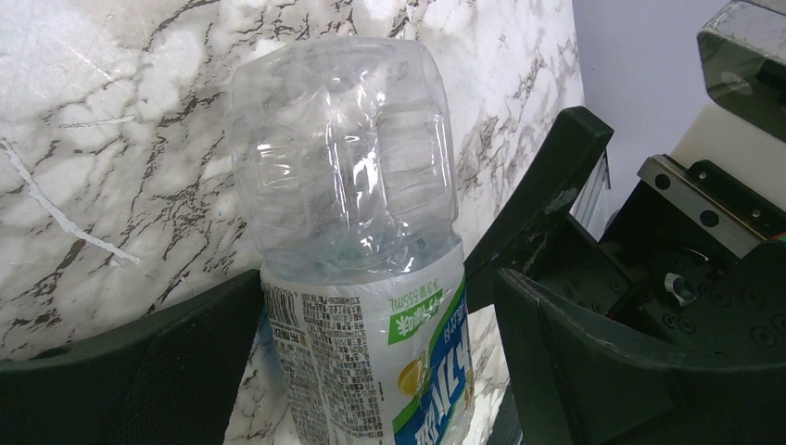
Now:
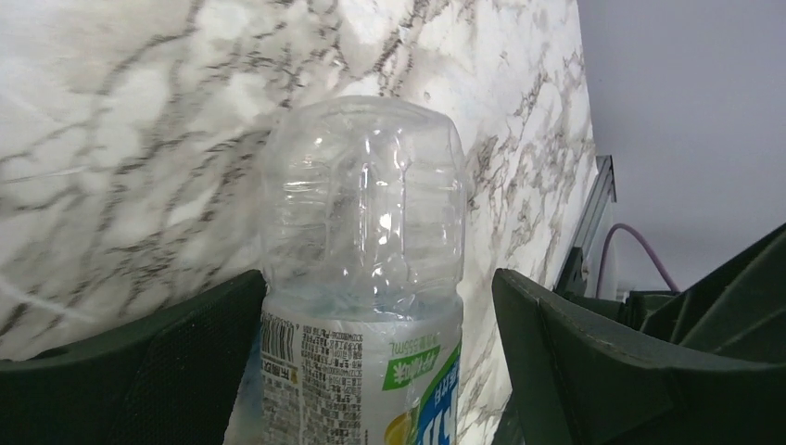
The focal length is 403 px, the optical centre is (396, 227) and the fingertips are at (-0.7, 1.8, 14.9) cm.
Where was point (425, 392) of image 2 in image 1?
[433, 335]
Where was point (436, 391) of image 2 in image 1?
[444, 331]
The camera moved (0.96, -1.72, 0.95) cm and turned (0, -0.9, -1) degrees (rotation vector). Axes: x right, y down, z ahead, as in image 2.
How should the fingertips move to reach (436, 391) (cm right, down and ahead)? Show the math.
Same point in image 1: (444, 331)
Lens distortion: small
Corrected for the turn = (444, 331) rotated by (0, 0.9, 1) degrees = (449, 332)
Shift in y = 332 - 391 = -59 px
Pixels from centre = 332 - 227 = 105 px
Depth = (focal length * move down - pixels from centre * move ahead) / shift = (403 * (-1.72) - 105 * 0.95) / (-59) = (-693.16 - 99.75) / (-59) = -792.91 / (-59) = 13.4 cm
Right of the camera = (x - centre x) * depth / focal length = (436 - 396) * 13.4 / 403 = 1.3 cm
Down from the camera = (y - centre y) * depth / focal length = (391 - 227) * 13.4 / 403 = 5.5 cm
Offset = (right, down, depth) - fingertips = (1.3, 5.5, 13.4) - (-0.7, 1.8, 14.9) = (2.0, 3.7, -1.5) cm
Is that point where the fingertips would close? maybe
